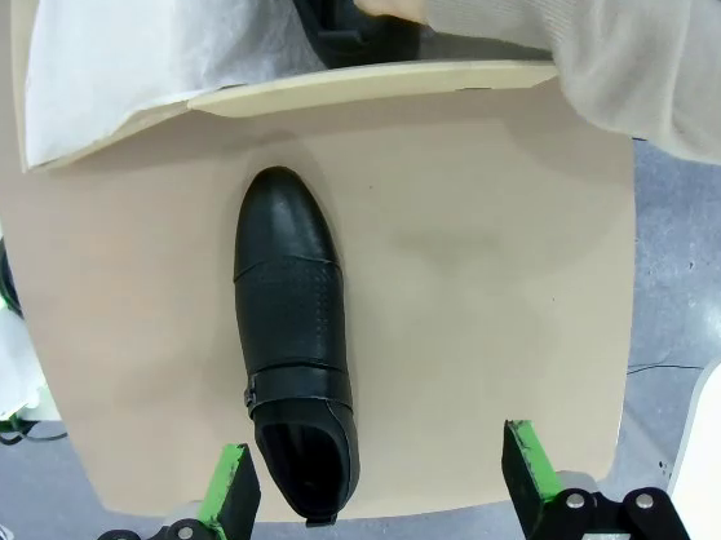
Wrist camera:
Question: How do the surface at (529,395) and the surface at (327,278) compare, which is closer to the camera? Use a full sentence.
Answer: Depth-wise, of the surface at (529,395) and the surface at (327,278), the nearer is the surface at (327,278).

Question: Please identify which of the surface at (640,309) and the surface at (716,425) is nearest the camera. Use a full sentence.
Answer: When the surface at (640,309) and the surface at (716,425) are compared by distance to the camera, the closer is the surface at (716,425).

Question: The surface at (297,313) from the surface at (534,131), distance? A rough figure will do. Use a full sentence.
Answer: The distance separating the surface at (297,313) and the surface at (534,131) is roughly 22 centimetres.

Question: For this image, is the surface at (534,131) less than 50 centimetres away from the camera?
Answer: Yes

